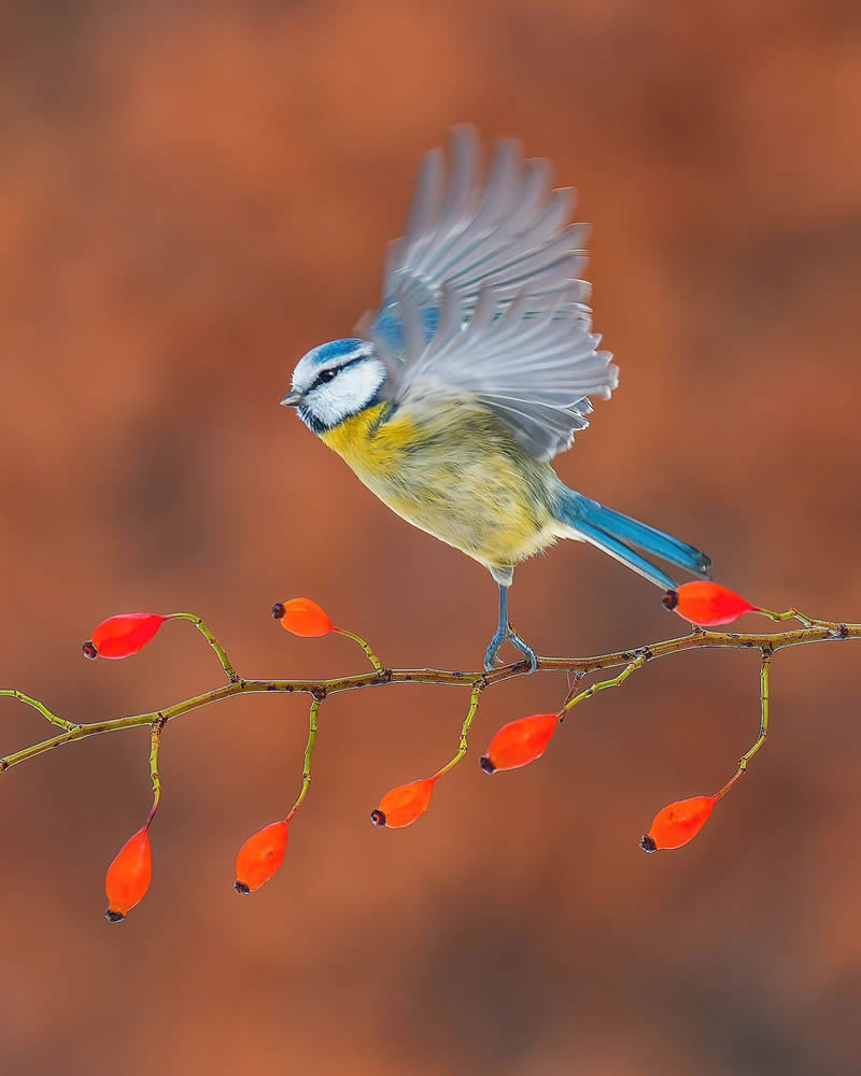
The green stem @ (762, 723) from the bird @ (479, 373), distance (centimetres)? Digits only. 10.1
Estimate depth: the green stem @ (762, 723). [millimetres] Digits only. 387
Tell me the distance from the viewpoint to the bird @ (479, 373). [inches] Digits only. 14.4
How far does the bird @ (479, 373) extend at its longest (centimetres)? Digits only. 12.2
